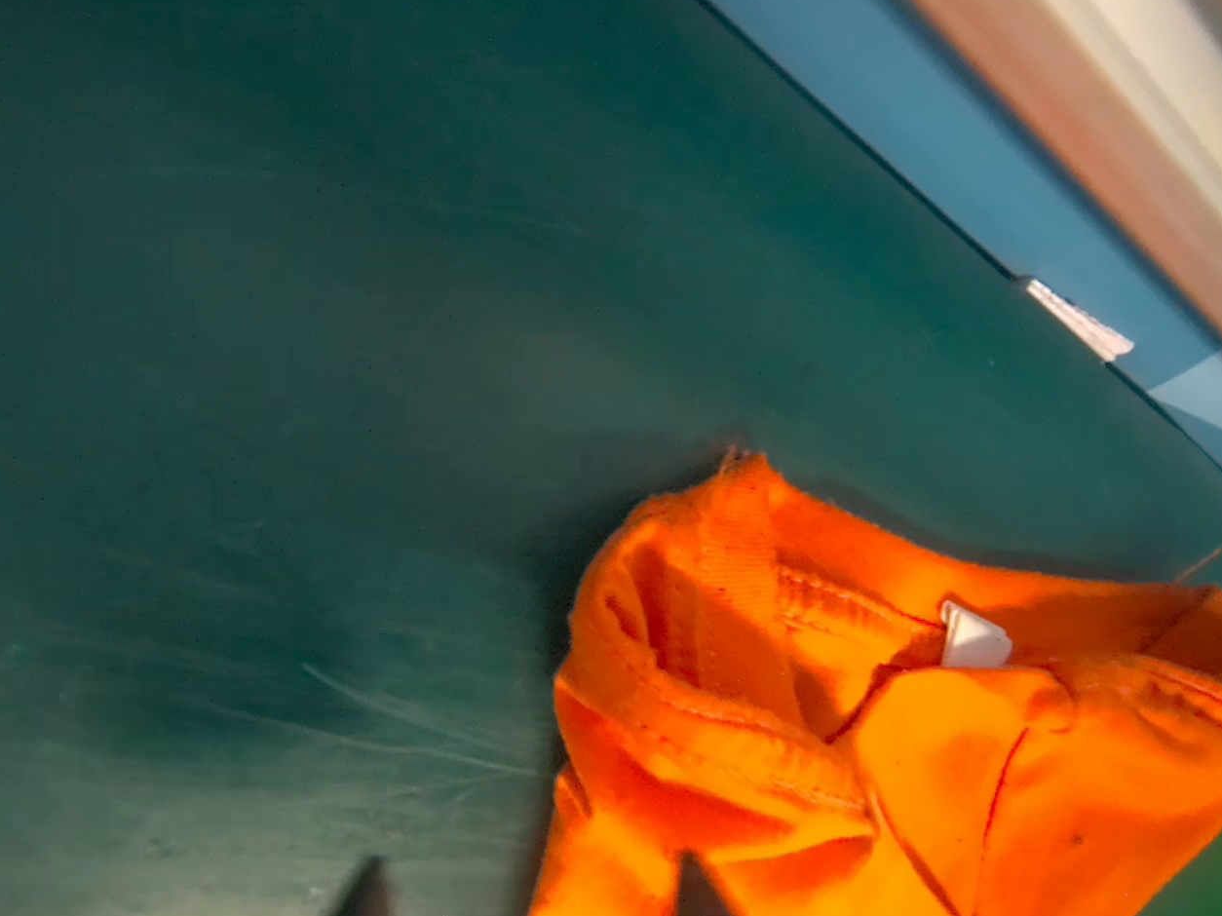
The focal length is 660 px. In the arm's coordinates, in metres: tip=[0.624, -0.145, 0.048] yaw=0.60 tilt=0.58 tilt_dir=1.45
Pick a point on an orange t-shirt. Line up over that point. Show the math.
Orange t-shirt: pixel (935, 822)
Spot straight below the gripper: (463, 740)
Error right in the picture ≈ 0.125 m
Error up in the picture ≈ -0.042 m
Picture right, in the arm's axes = (cos(yaw), sin(yaw)) = (cos(0.60), sin(0.60)) = (0.825, 0.565)
Picture up, in the arm's axes = (-sin(yaw), cos(yaw)) = (-0.565, 0.825)
Move = error right × picture right + error up × picture up = 0.125 × (0.825, 0.565) + (-0.042) × (-0.565, 0.825) = (0.127, 0.036) m
Target = tip + move = (0.624, -0.145) + (0.127, 0.036) = (0.751, -0.109) m
Length of the move = √(0.127² + 0.036²) = 0.132 m
Already lined up (within 0.02 m)? 0.132 ≥ 0.02, so no
